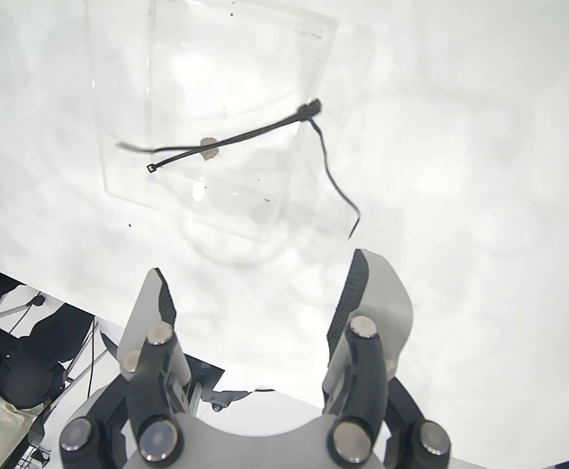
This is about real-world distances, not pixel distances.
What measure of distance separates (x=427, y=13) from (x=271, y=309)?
0.217 m

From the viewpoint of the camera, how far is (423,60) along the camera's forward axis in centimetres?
12.3

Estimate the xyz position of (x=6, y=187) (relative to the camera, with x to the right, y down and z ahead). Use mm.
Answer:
(-234, -40, 191)

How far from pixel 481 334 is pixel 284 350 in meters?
0.175

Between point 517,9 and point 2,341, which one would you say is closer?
point 517,9

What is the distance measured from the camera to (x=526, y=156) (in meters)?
0.139

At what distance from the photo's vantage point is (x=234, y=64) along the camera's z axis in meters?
0.132

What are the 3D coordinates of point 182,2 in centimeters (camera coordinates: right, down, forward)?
(-4.9, -11.2, 11.9)

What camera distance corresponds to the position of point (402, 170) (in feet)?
0.499

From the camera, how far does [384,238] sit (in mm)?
177

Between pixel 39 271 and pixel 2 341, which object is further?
pixel 2 341

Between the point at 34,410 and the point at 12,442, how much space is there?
0.105 metres

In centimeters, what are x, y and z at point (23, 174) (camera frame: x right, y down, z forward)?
(-20.6, -4.8, 18.3)

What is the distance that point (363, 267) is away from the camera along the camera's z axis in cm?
10.5

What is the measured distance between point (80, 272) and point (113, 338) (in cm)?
61.5

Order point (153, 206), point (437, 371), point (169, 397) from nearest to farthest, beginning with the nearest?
point (169, 397) → point (153, 206) → point (437, 371)

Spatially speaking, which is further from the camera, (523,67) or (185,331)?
(185,331)

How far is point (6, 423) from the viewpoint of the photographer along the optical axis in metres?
0.637

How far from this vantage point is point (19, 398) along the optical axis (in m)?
0.646

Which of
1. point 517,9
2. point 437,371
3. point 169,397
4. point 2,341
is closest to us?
point 169,397

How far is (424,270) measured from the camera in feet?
0.613

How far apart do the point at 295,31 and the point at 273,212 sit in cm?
9.9

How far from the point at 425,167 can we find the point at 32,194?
289mm
